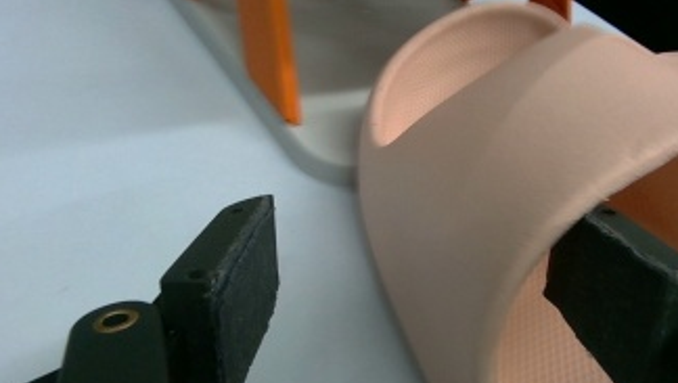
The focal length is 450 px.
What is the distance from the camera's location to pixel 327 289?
6.02 inches

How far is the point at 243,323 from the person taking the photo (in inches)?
3.09

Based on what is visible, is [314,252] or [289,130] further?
[289,130]

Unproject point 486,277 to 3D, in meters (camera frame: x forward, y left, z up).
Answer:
(0.086, -0.029, -0.017)

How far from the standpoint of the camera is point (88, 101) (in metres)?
0.187

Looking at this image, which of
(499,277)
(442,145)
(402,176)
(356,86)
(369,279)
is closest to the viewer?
(499,277)

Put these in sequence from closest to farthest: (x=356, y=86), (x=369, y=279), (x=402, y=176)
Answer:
(x=402, y=176), (x=369, y=279), (x=356, y=86)

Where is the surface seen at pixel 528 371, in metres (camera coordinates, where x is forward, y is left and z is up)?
(0.132, -0.057, -0.055)

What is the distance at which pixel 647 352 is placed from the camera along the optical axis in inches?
2.61

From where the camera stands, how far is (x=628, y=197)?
0.165m

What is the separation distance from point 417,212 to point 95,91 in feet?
0.477

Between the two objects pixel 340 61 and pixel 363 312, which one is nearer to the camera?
pixel 363 312

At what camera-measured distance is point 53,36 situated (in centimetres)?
21.0

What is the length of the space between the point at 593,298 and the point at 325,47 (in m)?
0.203

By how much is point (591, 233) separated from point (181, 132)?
15.8 cm

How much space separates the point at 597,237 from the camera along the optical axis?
78 mm

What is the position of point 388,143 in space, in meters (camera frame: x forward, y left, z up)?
(0.161, -0.018, 0.017)

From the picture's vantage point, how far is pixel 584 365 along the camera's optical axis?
13.2 centimetres

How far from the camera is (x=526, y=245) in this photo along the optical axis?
8.2cm

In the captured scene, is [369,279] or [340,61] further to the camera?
[340,61]

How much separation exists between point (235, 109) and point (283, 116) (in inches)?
1.17

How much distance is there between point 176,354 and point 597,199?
7.6cm

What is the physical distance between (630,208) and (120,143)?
7.69 inches
